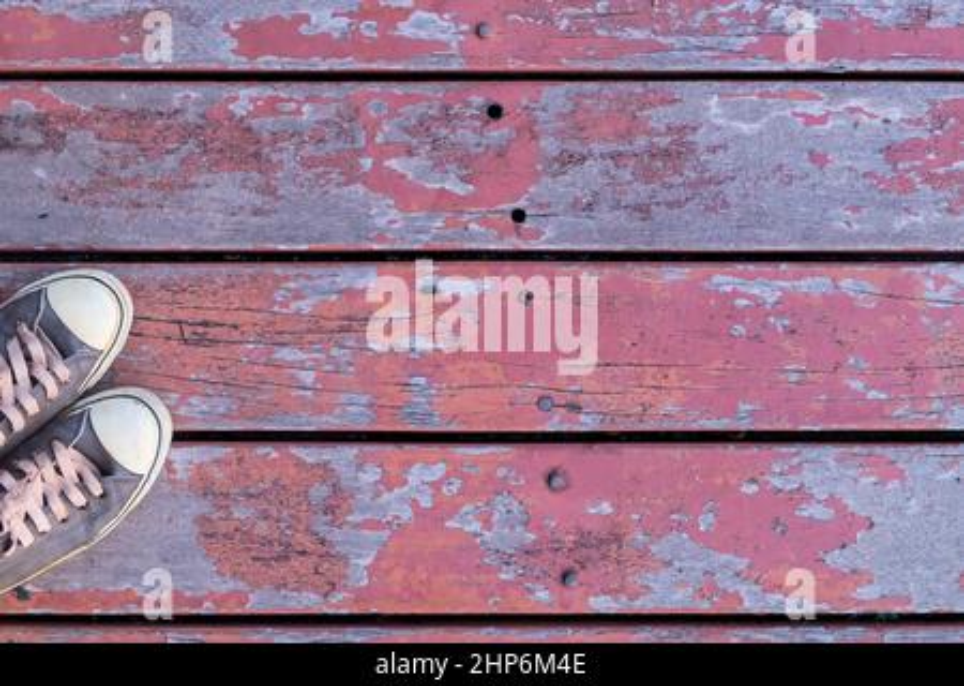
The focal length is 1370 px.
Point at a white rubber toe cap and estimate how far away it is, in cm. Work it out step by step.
Position in the image: (129, 431)
Endpoints: (99, 401), (155, 459)
Span in pixels = sqrt((155 - 99)**2 + (459 - 401)**2) = 81 px
Physical span ~ 6.4 cm
Depth = focal length * physical span / span in pixels = 1370 * 6.4 / 81 = 108.2 cm
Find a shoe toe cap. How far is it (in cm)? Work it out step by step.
Position in the image: (88, 307)
Endpoints: (54, 281), (118, 331)
Span in pixels = sqrt((118 - 54)**2 + (331 - 281)**2) = 81 px
Physical span ~ 6.5 cm
Depth = focal length * physical span / span in pixels = 1370 * 6.5 / 81 = 109.9 cm
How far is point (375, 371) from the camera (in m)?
1.118
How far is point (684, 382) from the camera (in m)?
1.116
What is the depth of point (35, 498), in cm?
109.8
